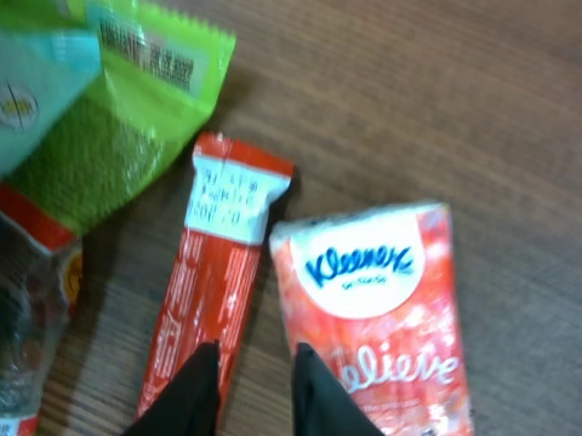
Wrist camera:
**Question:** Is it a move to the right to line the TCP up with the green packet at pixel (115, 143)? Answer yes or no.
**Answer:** No

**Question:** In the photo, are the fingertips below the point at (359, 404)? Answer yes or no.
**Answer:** No

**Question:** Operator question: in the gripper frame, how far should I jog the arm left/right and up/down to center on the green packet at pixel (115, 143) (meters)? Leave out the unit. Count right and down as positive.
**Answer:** [-0.045, -0.040]

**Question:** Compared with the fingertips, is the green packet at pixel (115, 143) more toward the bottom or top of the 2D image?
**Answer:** Top

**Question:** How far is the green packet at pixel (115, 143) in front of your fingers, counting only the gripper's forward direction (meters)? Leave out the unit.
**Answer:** 0.053

